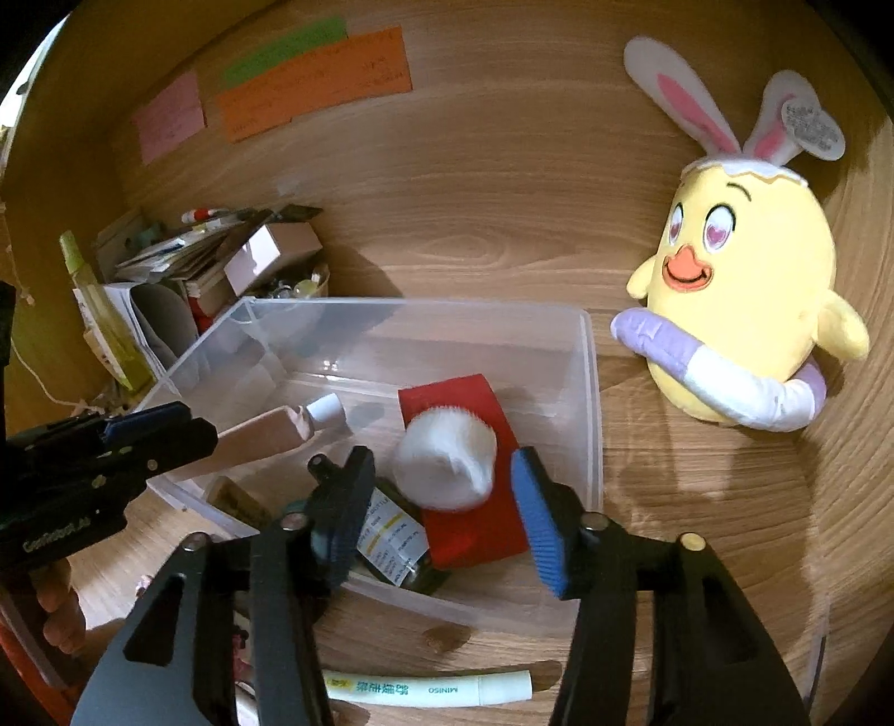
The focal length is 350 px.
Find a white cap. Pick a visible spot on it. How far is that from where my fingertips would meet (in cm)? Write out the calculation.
Where the fingertips would meet: pixel (443, 466), depth ≈ 12.9 cm
White cap: pixel (326, 412), depth ≈ 21.9 cm
Forward = object depth − fingertip depth = 21.9 − 12.9 = 9.0 cm
Right of the fingertips ≈ -7.6 cm
Down from the fingertips ≈ -0.9 cm
Distance = √(forward² + right² + down²) = √(9.0² + (-7.6)² + (-0.9)²) = 11.8 cm
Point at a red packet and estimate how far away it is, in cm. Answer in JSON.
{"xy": [476, 531], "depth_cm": 13.0}
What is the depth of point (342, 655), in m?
0.122
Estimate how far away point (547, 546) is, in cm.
7.7
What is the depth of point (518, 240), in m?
0.282
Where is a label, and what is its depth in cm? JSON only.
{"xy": [390, 536], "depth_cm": 13.0}
